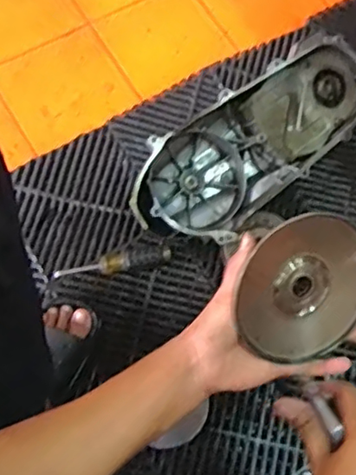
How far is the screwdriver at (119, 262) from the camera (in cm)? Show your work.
Edge pixels: (52, 273), (171, 253)
True size across the view ≈ 17.9 cm
Apparent size = √((171 − 52)² + (273 − 253)²) = 121 px
Focal length ≈ 570 px
Depth = focal length × true size / apparent size = 570 × 17.9 / 121 = 84.3 cm
